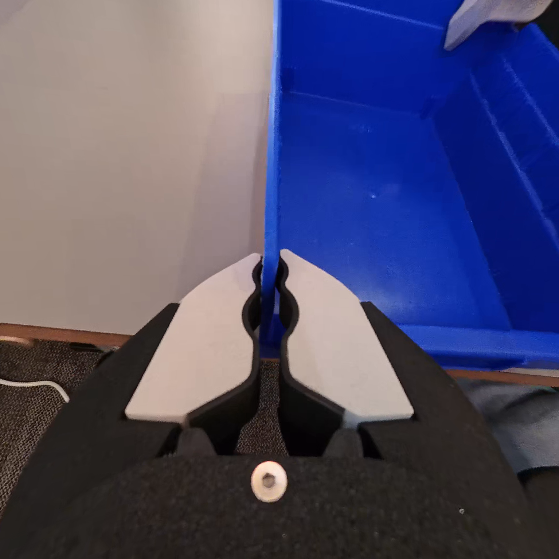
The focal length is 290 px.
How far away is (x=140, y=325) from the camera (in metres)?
0.173

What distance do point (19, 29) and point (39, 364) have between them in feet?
2.452

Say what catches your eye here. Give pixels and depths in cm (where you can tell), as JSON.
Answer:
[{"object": "blue plastic bin", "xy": [389, 200], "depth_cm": 25.8}, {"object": "grey table", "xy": [94, 117], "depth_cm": 24.0}, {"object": "white cable", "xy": [11, 383]}]

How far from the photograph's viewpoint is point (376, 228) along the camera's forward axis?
9.50 inches

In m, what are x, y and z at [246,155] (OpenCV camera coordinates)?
(-0.029, -0.109, 0.254)

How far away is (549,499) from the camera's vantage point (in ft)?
0.586

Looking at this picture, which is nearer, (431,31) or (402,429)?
(402,429)

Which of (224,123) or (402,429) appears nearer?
(402,429)

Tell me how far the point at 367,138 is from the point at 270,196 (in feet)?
0.727

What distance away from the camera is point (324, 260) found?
21.8 centimetres

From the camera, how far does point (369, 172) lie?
0.271 m

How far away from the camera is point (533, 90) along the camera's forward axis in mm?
223

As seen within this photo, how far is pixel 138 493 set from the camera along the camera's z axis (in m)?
0.047

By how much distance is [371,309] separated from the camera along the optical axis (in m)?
0.093

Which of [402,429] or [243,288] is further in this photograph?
[243,288]

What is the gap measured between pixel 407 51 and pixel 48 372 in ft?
3.136

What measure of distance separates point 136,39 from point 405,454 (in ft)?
1.344

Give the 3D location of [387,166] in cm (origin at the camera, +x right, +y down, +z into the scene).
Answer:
(10.1, -10.7, 27.8)
